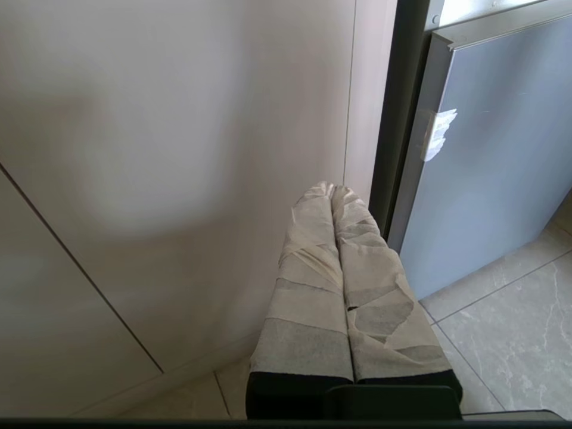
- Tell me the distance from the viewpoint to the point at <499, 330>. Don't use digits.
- One hundred three centimetres.
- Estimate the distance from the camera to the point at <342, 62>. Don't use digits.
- Fifty-two centimetres.
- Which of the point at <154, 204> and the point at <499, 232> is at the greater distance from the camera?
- The point at <499, 232>.
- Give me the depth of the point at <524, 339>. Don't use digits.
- One hundred centimetres.
